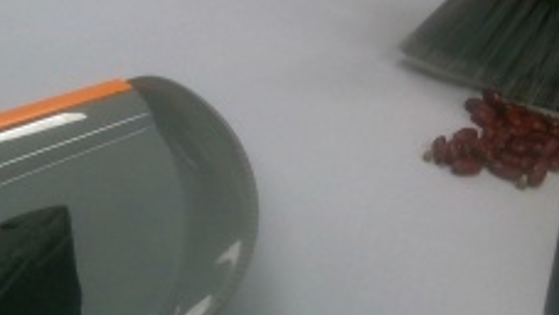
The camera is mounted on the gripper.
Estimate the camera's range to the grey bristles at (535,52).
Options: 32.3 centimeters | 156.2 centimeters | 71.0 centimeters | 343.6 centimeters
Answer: 32.3 centimeters
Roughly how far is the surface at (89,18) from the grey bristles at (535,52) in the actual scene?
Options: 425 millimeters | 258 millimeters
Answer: 258 millimeters
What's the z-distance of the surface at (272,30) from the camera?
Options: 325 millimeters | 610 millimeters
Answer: 325 millimeters
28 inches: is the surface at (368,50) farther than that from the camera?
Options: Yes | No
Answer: No
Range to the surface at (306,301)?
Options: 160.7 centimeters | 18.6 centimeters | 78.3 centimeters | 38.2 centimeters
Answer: 18.6 centimeters
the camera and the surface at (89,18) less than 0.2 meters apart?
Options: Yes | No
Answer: No
